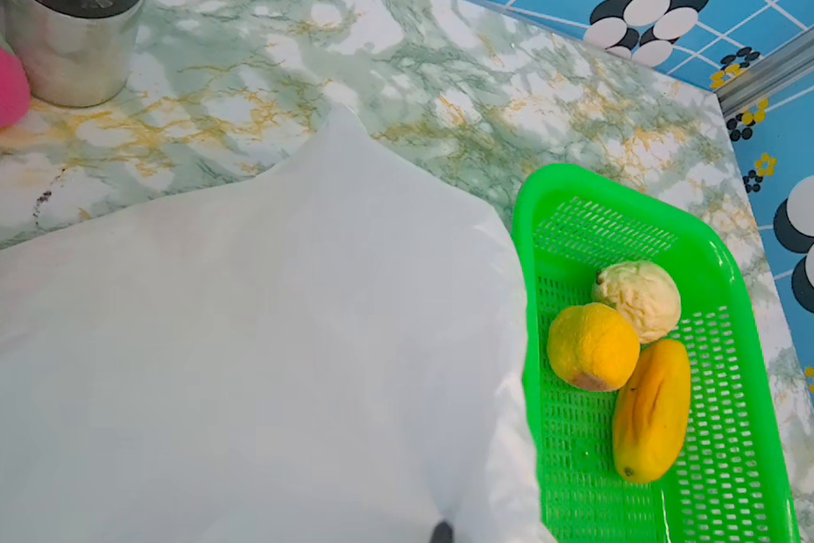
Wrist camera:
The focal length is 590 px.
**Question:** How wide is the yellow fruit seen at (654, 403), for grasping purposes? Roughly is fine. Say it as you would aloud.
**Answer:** Fifty-eight millimetres

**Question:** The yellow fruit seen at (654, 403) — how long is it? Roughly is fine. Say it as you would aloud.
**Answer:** One hundred seventeen millimetres

